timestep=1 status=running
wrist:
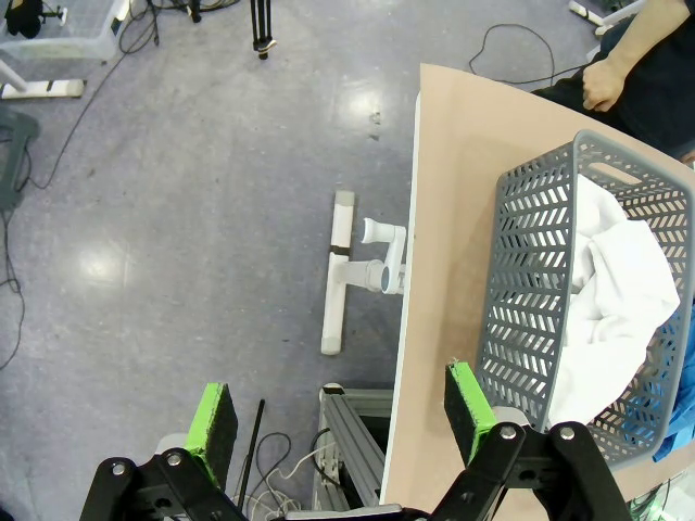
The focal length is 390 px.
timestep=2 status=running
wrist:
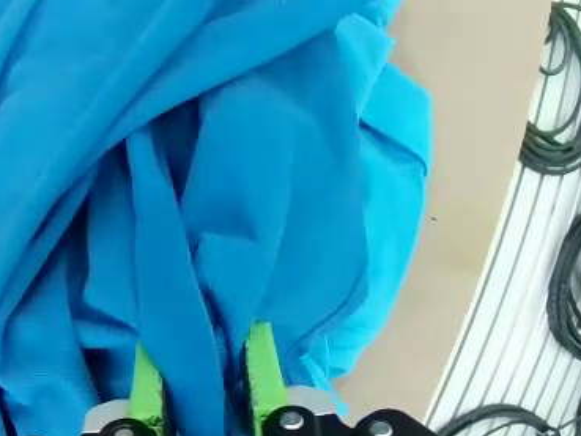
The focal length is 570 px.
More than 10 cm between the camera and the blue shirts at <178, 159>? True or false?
true
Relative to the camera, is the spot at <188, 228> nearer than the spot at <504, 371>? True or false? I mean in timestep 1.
false
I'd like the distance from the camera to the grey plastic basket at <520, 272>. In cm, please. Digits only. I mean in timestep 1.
32.9
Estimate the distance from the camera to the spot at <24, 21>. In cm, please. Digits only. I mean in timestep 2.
19.3
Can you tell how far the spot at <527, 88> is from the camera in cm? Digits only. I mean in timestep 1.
140.8
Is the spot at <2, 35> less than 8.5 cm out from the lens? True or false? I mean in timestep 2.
false
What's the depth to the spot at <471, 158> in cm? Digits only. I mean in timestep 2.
35.8
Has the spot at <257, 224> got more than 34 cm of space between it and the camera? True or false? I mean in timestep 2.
false
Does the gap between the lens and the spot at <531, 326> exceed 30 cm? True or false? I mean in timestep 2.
true
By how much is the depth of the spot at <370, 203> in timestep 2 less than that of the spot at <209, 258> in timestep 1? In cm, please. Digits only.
86.1
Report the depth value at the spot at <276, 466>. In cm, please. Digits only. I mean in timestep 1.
121.2
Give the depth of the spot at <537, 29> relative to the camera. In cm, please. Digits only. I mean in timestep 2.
37.1
